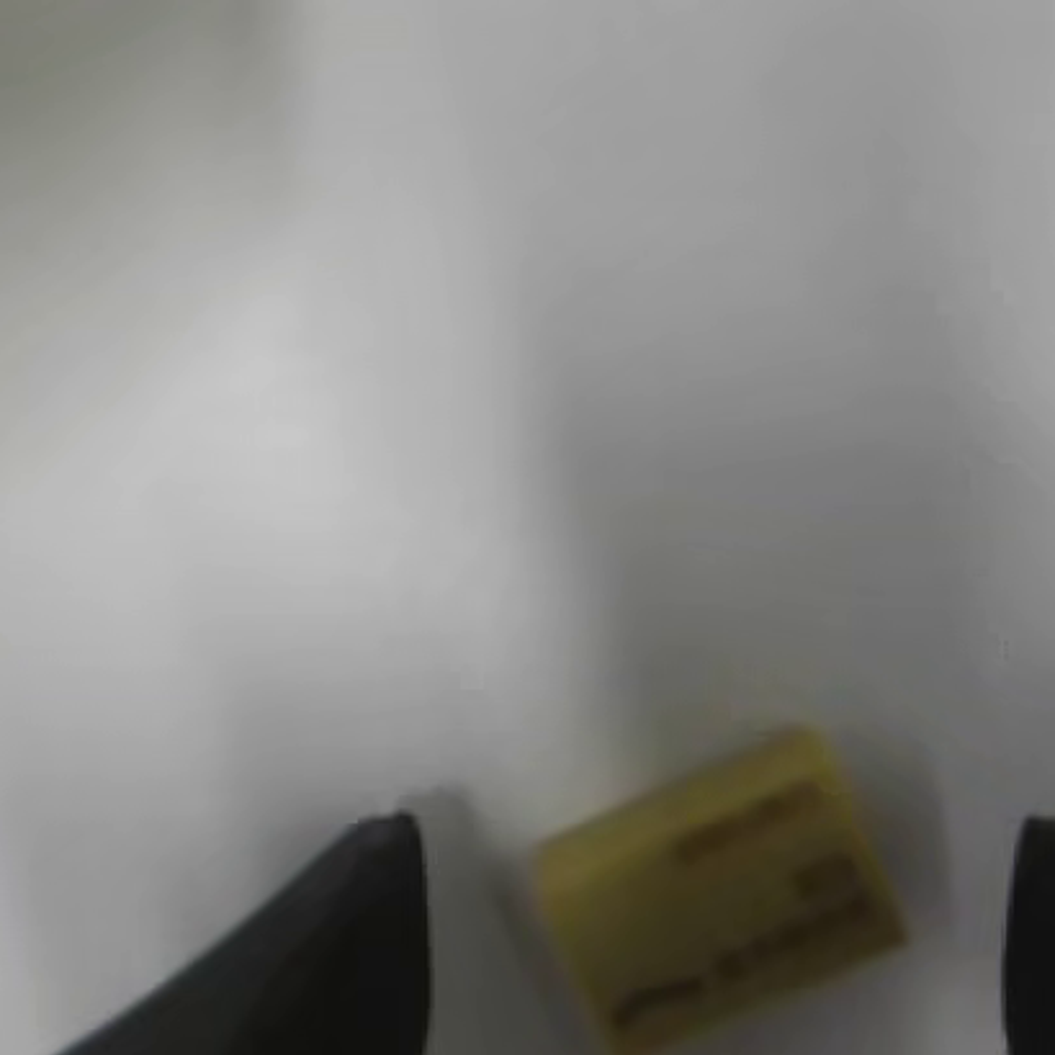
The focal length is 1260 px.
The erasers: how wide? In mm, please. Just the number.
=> 32
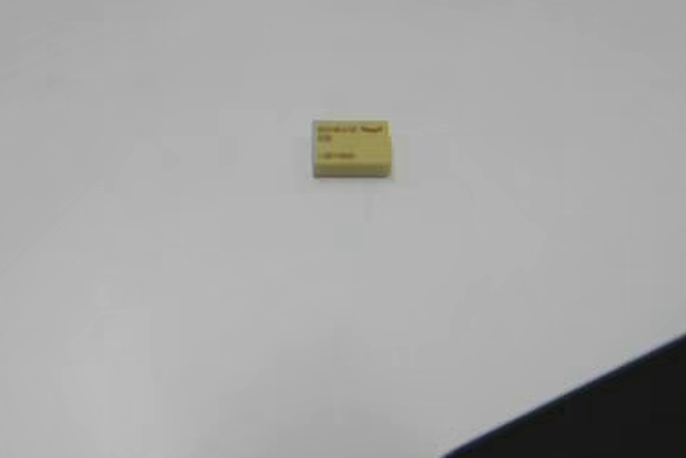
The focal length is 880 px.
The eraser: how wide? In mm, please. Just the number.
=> 32
